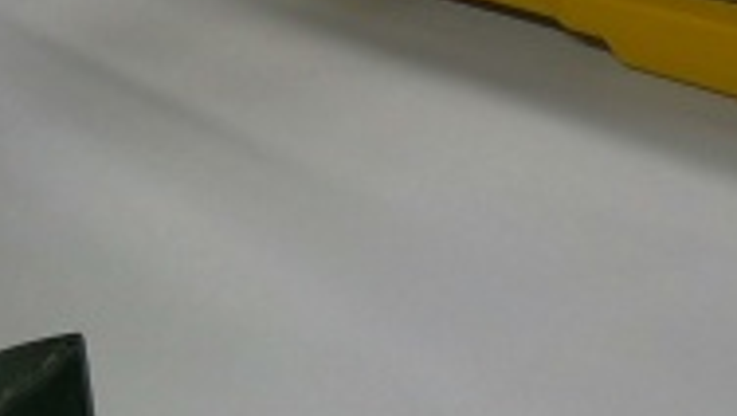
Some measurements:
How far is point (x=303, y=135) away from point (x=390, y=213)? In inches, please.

Somewhere around 2.4 in.

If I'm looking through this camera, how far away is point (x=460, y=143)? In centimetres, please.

28.1 cm or so.

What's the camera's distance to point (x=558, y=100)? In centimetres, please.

It's 29.0 cm away.

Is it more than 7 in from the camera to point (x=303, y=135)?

yes

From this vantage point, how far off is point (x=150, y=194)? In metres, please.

0.293 m.

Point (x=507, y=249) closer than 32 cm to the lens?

yes

